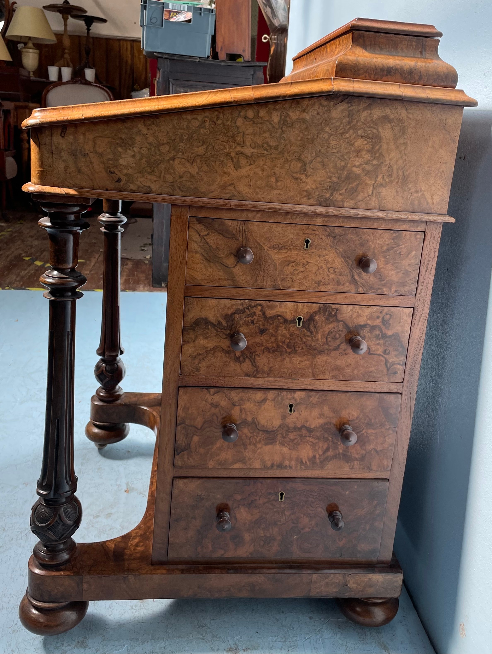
[request] Compute the depth of the bun foot seen at x=50, y=615 in camera coordinates.
Options: 4.1 ft | 2.4 ft
[reply] 4.1 ft
[request] Is it the spot at pixel x=99, y=171 or the spot at pixel x=138, y=550 that's farther from the camera?
Options: the spot at pixel x=99, y=171 | the spot at pixel x=138, y=550
[reply] the spot at pixel x=138, y=550
[request] depth from camera for the desk plinth base seen at x=189, y=581
Options: 4.1 ft | 5.8 ft
[reply] 4.1 ft
[request] From this vantage point, how far off is the antique wooden table leg seen at x=58, y=414?
Options: 1.8 ft | 0.8 ft | 3.9 ft
[reply] 3.9 ft
[request] How far away does the spot at pixel x=220, y=426 sit from the point where this was shot?
Options: 4.0 ft | 6.6 ft
[reply] 4.0 ft
[request] Find the depth of the spot at pixel x=320, y=427.
Options: 7.0 ft | 4.0 ft
[reply] 4.0 ft
